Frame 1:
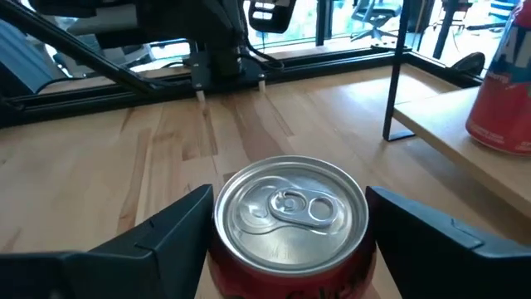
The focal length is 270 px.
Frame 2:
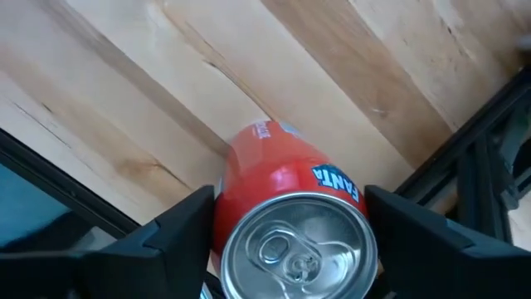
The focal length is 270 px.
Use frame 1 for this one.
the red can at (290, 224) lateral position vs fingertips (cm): 0.4 to the left
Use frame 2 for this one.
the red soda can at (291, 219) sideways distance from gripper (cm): 0.4 to the left
